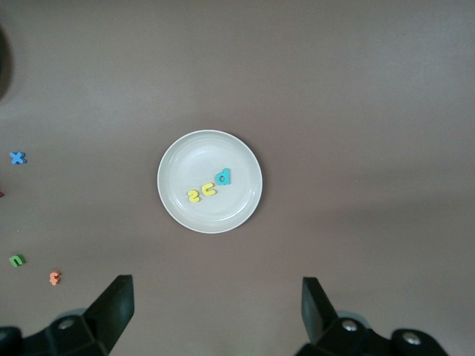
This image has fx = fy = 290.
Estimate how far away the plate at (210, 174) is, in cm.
55.0
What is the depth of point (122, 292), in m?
0.13
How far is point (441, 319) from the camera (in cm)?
58.5
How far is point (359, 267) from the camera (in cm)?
57.7
